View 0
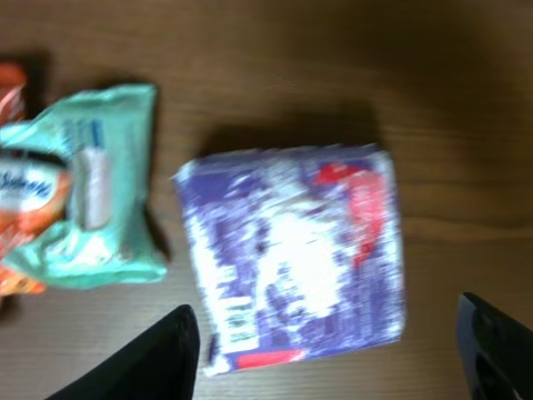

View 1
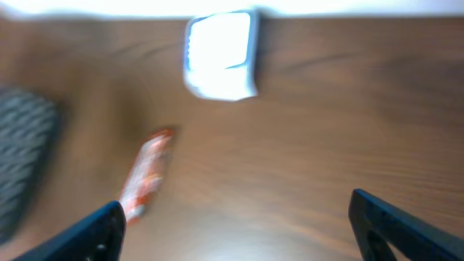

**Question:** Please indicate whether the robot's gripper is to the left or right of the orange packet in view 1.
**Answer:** right

